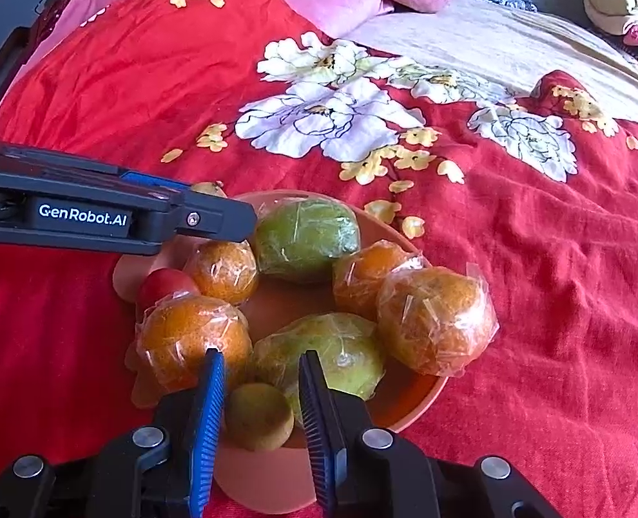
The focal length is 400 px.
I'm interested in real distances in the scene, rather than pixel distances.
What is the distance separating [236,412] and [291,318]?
6.8cm

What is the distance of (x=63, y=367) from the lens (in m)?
0.159

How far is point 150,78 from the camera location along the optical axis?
34.3 centimetres

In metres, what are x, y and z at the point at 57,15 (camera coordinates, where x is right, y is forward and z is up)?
(-0.102, 0.112, 0.102)

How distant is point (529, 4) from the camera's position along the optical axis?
1.243 metres

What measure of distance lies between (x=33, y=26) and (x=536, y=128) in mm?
365

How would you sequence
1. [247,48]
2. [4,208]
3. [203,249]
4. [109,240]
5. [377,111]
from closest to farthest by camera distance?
1. [4,208]
2. [109,240]
3. [203,249]
4. [377,111]
5. [247,48]

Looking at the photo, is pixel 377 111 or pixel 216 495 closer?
pixel 216 495

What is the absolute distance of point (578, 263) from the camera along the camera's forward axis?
19.3 cm

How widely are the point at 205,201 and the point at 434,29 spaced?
771mm

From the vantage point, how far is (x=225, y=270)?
17.8 cm

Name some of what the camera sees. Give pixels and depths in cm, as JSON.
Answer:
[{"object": "small yellow-green fruit", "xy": [258, 417], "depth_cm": 12.0}]

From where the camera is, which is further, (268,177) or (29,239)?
(268,177)

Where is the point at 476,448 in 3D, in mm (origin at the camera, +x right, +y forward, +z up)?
(61, 128, -70)

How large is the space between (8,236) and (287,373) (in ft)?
0.330

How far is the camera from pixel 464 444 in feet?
0.427

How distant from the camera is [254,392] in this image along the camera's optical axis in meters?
0.125

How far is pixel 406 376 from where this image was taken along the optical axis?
14.7cm
